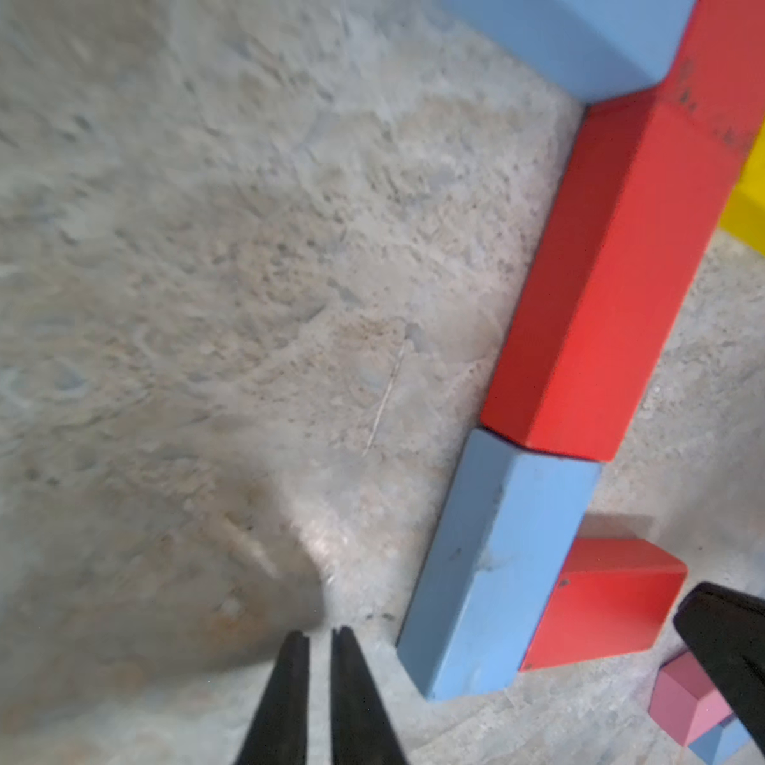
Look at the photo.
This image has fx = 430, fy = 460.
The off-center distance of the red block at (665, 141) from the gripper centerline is 6.0 centimeters right.
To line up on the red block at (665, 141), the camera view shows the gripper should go up.
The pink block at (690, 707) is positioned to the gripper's right.
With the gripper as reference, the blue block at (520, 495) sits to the right.
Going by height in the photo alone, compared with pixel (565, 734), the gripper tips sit higher.
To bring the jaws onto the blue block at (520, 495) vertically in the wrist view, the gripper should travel 2.9 centimeters up.
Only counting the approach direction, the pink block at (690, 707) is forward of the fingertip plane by 4.1 centimeters.
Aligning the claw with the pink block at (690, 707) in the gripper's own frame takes 15.3 centimeters right and 9.8 centimeters down.
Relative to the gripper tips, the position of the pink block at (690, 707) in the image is lower.
